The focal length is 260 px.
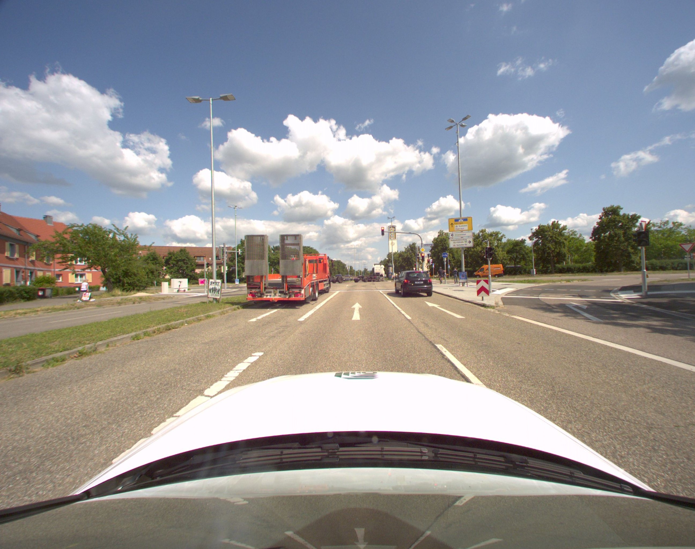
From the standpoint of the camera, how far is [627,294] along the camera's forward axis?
45.0 ft

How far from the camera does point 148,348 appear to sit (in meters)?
5.53

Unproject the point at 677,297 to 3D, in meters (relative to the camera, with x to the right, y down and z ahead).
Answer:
(13.76, 1.04, 11.01)

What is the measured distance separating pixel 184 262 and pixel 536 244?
79730mm

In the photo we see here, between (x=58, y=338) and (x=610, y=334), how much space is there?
41.3 feet

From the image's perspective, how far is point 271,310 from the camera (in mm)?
10981

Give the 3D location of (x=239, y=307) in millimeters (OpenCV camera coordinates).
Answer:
(-4984, 1501, 11427)

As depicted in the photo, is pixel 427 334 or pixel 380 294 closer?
pixel 427 334

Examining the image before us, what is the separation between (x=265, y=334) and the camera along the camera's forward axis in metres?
6.58

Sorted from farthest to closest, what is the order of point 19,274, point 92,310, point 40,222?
1. point 40,222
2. point 19,274
3. point 92,310

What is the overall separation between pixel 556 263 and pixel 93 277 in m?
79.8

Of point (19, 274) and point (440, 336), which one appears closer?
point (440, 336)

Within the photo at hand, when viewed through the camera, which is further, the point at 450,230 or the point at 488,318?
the point at 450,230

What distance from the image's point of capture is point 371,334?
6.30 meters

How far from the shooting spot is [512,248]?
5582 cm

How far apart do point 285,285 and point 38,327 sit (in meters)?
8.55

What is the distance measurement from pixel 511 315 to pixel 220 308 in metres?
10.7

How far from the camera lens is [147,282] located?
3299 cm

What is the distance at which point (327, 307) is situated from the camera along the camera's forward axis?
1169 centimetres

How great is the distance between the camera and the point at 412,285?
1506cm

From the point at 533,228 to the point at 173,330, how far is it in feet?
183

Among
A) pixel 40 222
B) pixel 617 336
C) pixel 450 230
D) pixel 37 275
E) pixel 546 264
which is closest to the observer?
pixel 617 336

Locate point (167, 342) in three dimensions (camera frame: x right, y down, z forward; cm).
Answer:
(-424, 158, 597)
